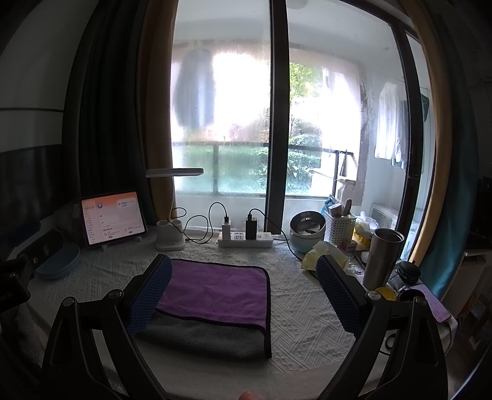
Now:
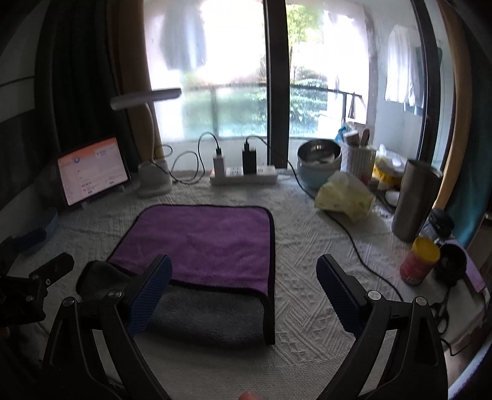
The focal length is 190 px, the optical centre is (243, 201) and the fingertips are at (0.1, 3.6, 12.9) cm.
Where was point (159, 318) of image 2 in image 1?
[191, 342]
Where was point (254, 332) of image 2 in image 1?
[257, 349]
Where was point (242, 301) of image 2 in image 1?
[248, 332]
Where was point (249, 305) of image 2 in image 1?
[253, 334]
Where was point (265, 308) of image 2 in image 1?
[264, 336]
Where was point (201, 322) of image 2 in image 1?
[221, 344]
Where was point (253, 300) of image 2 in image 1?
[255, 331]
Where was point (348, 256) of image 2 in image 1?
[324, 304]
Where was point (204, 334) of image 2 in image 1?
[224, 352]
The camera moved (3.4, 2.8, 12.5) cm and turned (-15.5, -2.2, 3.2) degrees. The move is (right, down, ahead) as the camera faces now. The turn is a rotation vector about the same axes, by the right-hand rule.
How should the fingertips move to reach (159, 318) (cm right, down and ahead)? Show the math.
Same point in image 1: (191, 342)
Lens distortion: too large to triangulate
Depth by eye ≈ 18.1 cm
Right of the camera ≈ -10.2 cm
Down from the camera ≈ 14.2 cm
Offset = (right, down, depth) - fingertips = (-10.2, 14.2, 18.1) - (0.1, 3.6, 12.9) = (-10.3, 10.6, 5.2) cm
If I closed now, would that point be between the fingertips? no
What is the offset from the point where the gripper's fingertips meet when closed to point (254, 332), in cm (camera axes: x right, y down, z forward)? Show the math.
Same point in image 1: (257, 349)
Lens distortion: too large to triangulate
Depth by eye ≈ 16.9 cm
Right of the camera ≈ 1.2 cm
Down from the camera ≈ 14.1 cm
Offset = (right, down, depth) - fingertips = (1.2, 14.1, 16.9) - (0.1, 3.6, 12.9) = (1.1, 10.5, 4.0) cm
If I closed now, would that point be between the fingertips? no
